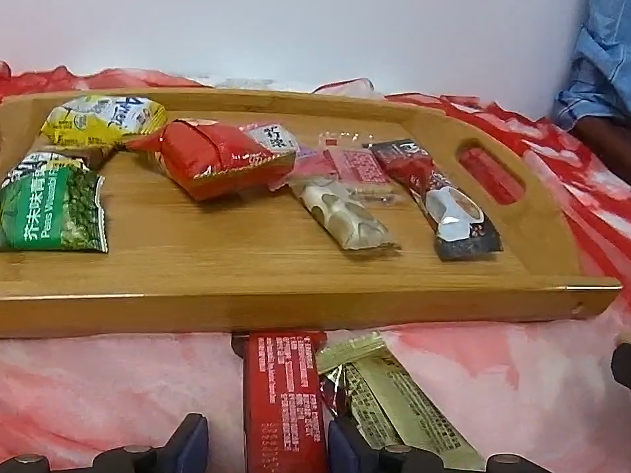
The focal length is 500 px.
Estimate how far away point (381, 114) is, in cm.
40.2
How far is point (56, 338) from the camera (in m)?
0.19
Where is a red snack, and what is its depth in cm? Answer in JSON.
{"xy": [210, 159], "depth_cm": 24.0}
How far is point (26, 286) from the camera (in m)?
0.18
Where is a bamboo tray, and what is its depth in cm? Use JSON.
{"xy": [225, 264], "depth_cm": 23.1}
